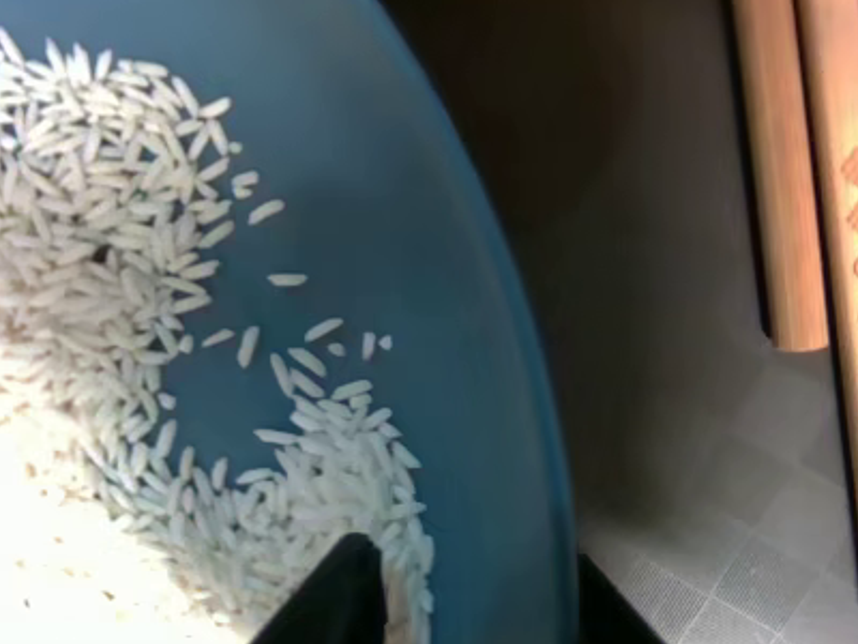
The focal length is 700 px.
To center the large blue dish at (249, 9) on the gripper's axis, what sideways and vertical motion is required?
=> 2.5 cm left, 6.9 cm up
Looking down the gripper's axis, how far ahead of the tips is the large blue dish at (249, 9)?
=> About 3.1 cm
